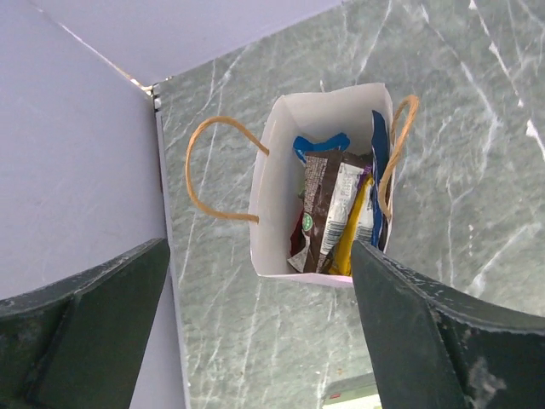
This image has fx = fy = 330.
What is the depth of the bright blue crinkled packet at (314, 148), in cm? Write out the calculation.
True size ≈ 5.1 cm
Edges: (295, 150), (347, 146)
Size in pixels = √((347 − 295)² + (150 − 146)²) = 52 px
Depth = focal length × true size ÷ size in pixels = 330 × 5.1 ÷ 52 = 32.4 cm
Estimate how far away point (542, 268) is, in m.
0.36
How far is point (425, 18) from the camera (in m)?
0.47
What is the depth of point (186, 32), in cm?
52.6
